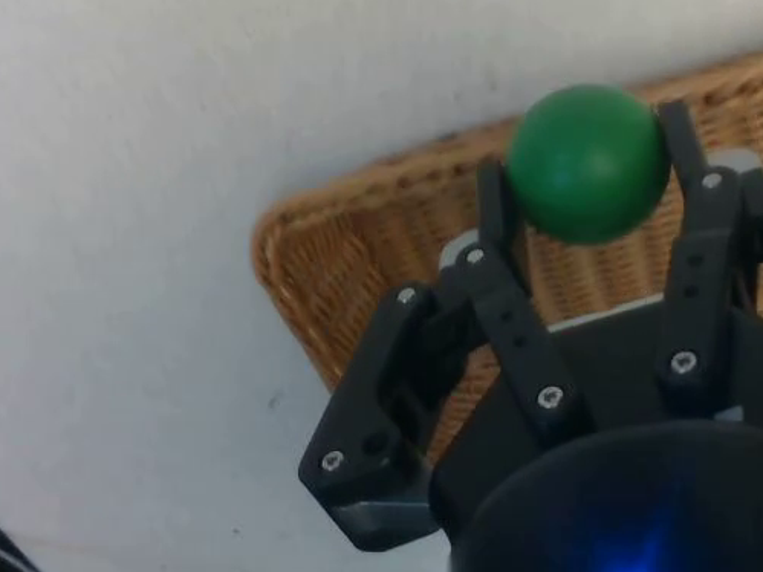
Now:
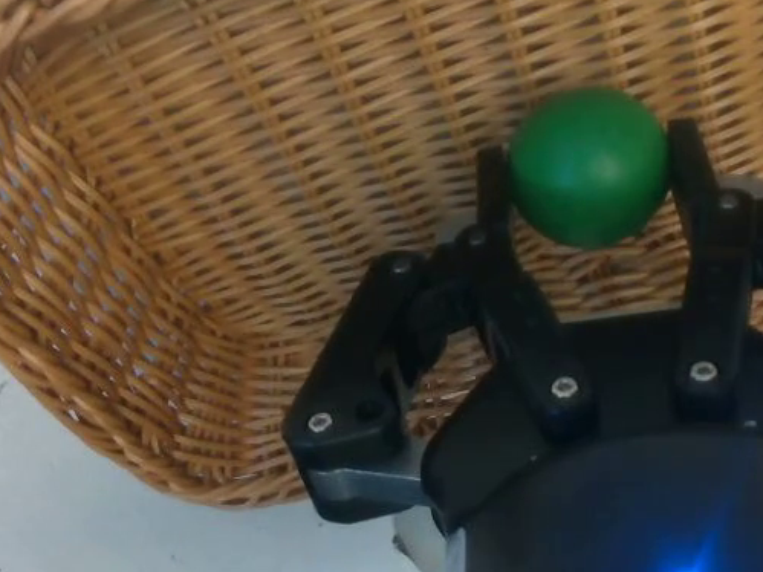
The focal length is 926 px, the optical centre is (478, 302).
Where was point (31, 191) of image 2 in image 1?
[348, 275]
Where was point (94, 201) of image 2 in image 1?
[377, 281]
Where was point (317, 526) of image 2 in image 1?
hidden
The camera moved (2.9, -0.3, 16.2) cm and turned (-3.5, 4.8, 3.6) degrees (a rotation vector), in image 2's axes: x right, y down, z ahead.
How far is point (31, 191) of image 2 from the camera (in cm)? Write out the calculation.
Same point in image 1: (348, 275)
Lens distortion: small
Without the rotation = (348, 275) rotated by (3.5, -4.8, -3.6) degrees = (264, 228)
Shift in x = 264 - 31 = 233 px
Pixels from centre = 264 - 478 = -214 px
Depth = (focal length × move right - pixels from centre × move ahead) / shift = (926 × 2.9 - (-214) × 16.2) / 233 = (2685.4 - (-3466.8)) / 233 = 6152.2 / 233 = 26.4 cm
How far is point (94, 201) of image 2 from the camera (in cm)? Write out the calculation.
Same point in image 1: (377, 281)
Lens distortion: small
Without the rotation = (377, 281) rotated by (3.5, -4.8, -3.6) degrees = (294, 233)
Shift in x = 294 - 94 = 200 px
Pixels from centre = 294 - 478 = -184 px
Depth = (focal length × move right - pixels from centre × move ahead) / shift = (926 × 2.9 - (-184) × 16.2) / 200 = (2685.4 - (-2980.8)) / 200 = 5666.2 / 200 = 28.3 cm
